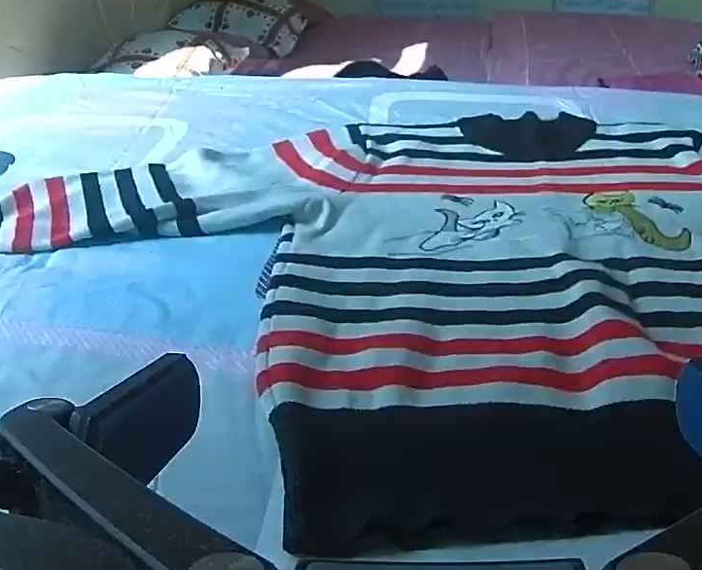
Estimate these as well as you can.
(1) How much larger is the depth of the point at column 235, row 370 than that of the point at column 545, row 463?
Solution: 0.088 m
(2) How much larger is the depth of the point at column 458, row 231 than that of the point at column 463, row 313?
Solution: 0.092 m
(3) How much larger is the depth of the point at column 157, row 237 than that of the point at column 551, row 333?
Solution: 0.130 m
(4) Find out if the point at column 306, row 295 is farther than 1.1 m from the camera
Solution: no
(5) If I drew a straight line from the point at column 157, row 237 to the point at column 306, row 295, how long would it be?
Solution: 0.162 m
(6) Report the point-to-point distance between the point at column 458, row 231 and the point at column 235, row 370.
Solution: 0.226 m
